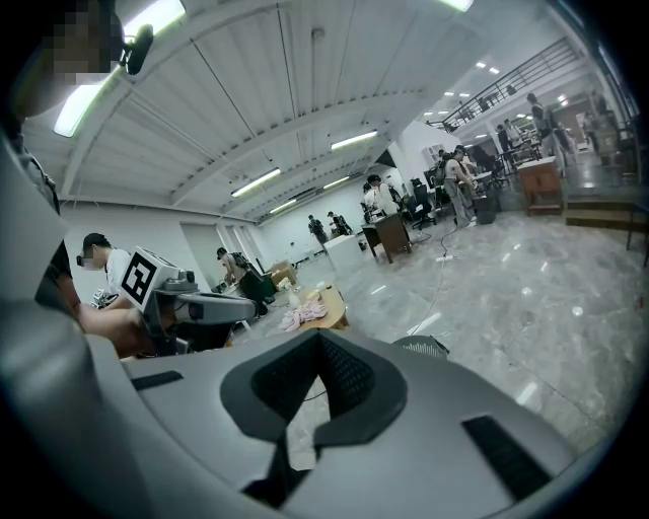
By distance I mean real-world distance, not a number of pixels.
Euclidean distance point (349,134) to point (196,157): 11 feet.
point (349,134) camera depth: 10 feet.
farther object (point (381,286) | point (336,124)): Point (336,124).
point (196,157) range from camera: 6 feet.
viewer distance to point (287,195): 15 feet.
point (263,231) distance to camera: 16 feet.
